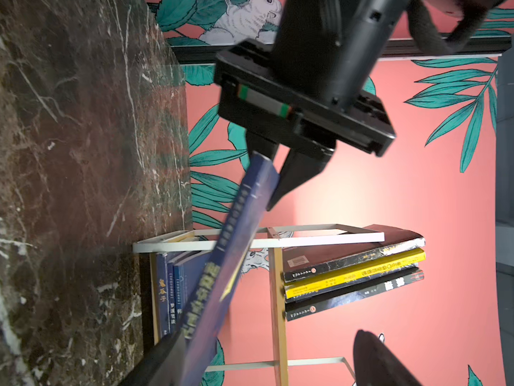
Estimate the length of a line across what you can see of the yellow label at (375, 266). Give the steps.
Real span ≈ 21.0 cm
Edges: (285, 291), (425, 254)
Span in the image = √((425 - 285)² + (291 - 254)²) = 145 px
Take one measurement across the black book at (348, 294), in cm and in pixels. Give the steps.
Real span ≈ 20.9 cm
Edges: (286, 313), (423, 272)
Span in the image = √((423 - 286)² + (313 - 272)²) = 143 px
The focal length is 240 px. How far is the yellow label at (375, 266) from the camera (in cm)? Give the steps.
Distance from the camera = focal length · real span / span in the image = 240 · 21.0 / 145 = 34.8 cm
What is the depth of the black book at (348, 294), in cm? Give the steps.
Distance from the camera = focal length · real span / span in the image = 240 · 20.9 / 143 = 35.1 cm
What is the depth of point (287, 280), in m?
0.337
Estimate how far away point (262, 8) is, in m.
0.535
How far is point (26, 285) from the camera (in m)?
0.179
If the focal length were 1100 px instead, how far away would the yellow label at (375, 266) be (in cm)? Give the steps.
Distance from the camera = focal length · real span / span in the image = 1100 · 21.0 / 145 = 159.3 cm
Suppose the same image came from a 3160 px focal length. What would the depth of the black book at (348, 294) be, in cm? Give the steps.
Distance from the camera = focal length · real span / span in the image = 3160 · 20.9 / 143 = 461.8 cm
